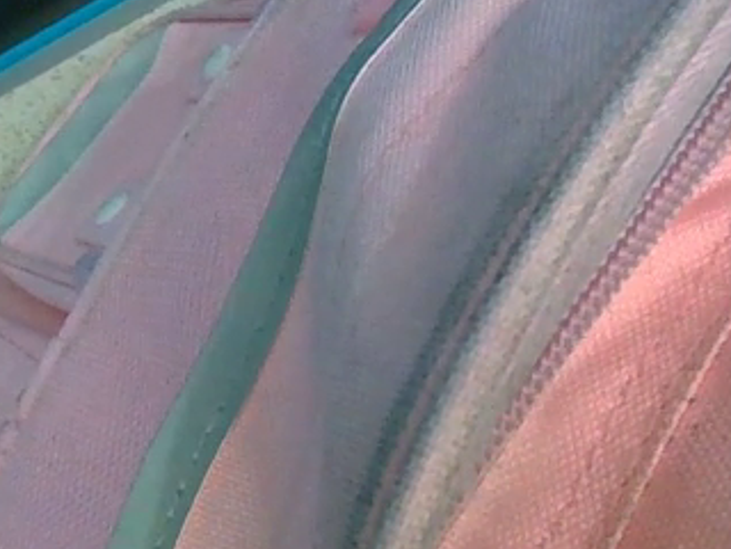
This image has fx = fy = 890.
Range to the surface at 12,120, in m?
approximately 0.435m
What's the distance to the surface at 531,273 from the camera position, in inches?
approximately 3.0in
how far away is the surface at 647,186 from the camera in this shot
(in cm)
approximately 8.1cm
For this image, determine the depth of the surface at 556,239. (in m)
approximately 0.077m
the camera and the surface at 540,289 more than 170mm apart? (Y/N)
N
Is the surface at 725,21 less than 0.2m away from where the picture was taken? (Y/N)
Y
